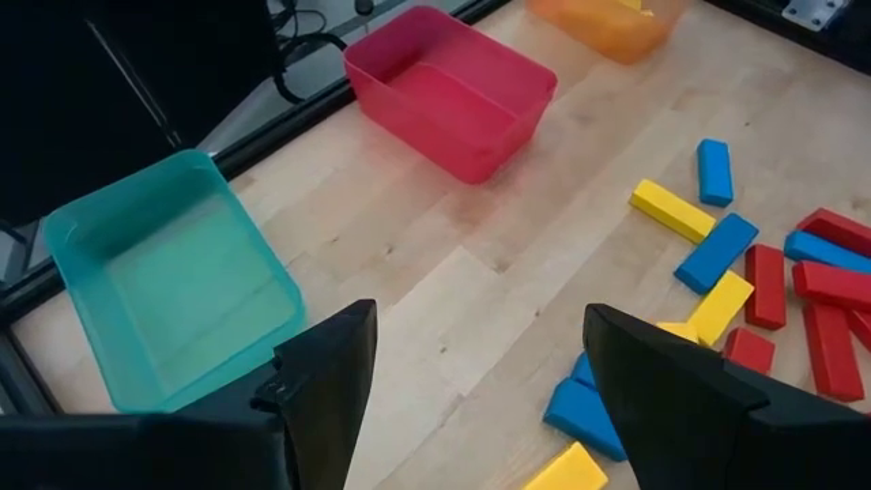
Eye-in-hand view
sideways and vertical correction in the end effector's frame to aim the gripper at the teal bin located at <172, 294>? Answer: 0.232 m left and 0.104 m down
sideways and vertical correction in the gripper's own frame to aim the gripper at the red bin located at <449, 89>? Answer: 0.001 m right and 0.056 m up
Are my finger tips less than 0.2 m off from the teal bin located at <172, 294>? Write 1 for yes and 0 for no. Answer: 0
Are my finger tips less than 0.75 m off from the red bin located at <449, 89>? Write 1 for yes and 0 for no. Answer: 1
